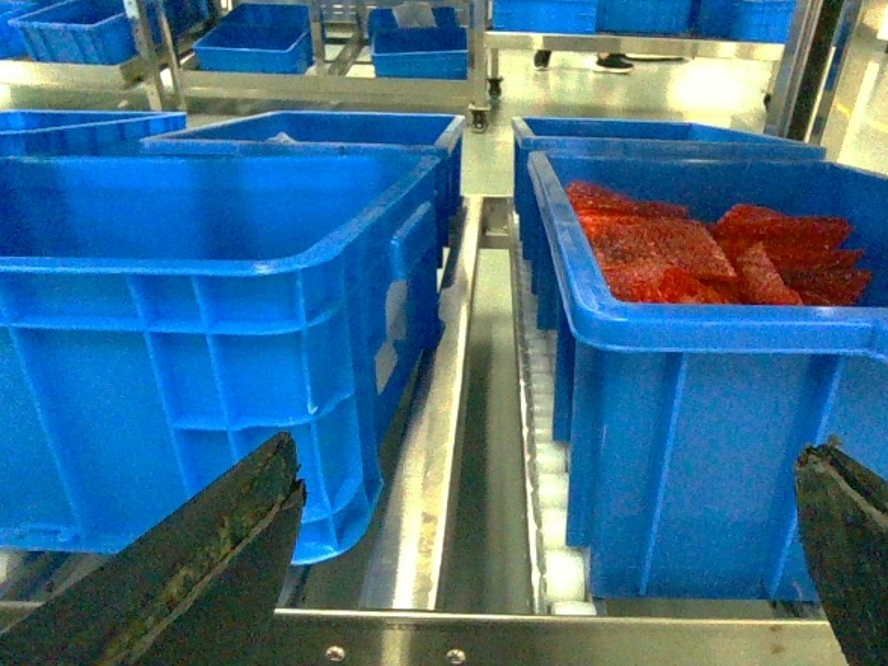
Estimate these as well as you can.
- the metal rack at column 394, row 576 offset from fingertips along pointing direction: 12.3 centimetres
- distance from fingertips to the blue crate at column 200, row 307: 20.1 centimetres
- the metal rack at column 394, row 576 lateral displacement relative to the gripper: left by 6.2 centimetres
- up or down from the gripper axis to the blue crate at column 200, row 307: down
